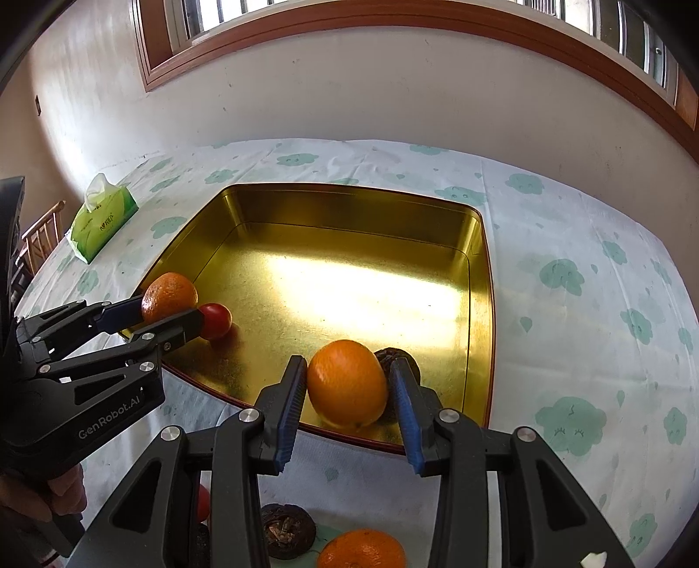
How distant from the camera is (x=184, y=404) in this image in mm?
154

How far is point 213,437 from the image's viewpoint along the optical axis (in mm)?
70

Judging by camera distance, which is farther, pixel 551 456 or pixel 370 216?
pixel 370 216

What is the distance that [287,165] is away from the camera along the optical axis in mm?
359

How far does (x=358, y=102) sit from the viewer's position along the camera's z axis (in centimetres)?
44.2

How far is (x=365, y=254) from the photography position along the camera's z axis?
228mm

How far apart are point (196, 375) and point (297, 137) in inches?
22.59

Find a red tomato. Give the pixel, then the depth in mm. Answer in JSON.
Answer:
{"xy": [214, 321], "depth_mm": 171}

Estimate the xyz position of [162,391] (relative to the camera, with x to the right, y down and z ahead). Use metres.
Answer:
(-0.080, 0.041, 0.090)

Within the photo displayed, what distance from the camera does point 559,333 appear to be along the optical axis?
0.549ft

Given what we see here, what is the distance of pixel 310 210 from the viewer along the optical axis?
0.758 ft

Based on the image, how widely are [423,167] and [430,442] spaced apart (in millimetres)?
350

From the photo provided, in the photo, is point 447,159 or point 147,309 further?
point 447,159

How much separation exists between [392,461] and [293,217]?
0.215m

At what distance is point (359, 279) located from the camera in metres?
0.214

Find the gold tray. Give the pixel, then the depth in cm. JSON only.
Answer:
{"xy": [349, 205], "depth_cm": 21.7}

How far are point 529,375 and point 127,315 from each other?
0.285m

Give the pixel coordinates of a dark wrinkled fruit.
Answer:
(399, 352)

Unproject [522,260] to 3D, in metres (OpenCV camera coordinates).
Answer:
(0.167, -0.035, 0.217)

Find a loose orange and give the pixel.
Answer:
(362, 548)

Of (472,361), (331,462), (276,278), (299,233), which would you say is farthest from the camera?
(299,233)

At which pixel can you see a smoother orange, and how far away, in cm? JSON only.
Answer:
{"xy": [347, 383], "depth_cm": 10.1}
